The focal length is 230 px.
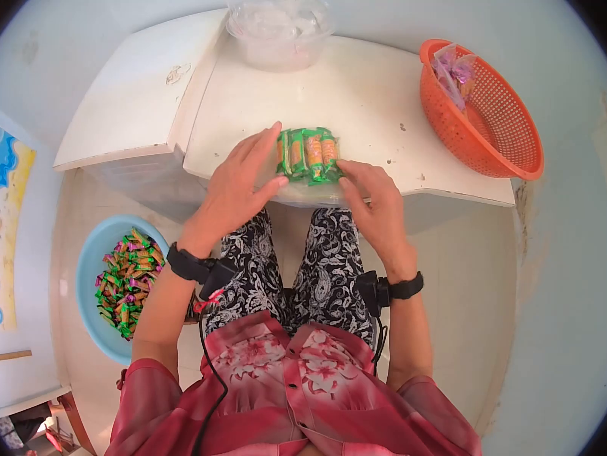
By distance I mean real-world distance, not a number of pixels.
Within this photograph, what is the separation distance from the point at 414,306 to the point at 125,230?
0.75 meters

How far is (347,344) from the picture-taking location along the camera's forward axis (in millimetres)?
435

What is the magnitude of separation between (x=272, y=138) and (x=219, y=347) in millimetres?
405

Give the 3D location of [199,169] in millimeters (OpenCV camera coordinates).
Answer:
(-175, -100, 361)

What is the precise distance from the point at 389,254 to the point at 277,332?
277 millimetres

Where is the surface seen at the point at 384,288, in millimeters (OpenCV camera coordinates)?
(114, 84, 306)

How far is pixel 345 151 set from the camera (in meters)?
0.39

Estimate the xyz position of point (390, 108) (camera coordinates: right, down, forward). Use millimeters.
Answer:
(184, -253, 426)

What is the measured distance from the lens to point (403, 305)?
0.31 m

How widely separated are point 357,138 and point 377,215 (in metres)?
0.18

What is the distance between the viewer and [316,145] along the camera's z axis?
0.33 m

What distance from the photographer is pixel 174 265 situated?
0.27 m

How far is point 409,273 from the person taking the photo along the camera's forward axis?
303 millimetres

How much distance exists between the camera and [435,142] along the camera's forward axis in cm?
41.2

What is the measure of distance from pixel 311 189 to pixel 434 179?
0.821ft

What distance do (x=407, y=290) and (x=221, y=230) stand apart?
0.27 meters

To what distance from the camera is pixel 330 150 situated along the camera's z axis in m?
0.34

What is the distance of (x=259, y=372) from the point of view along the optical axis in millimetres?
296
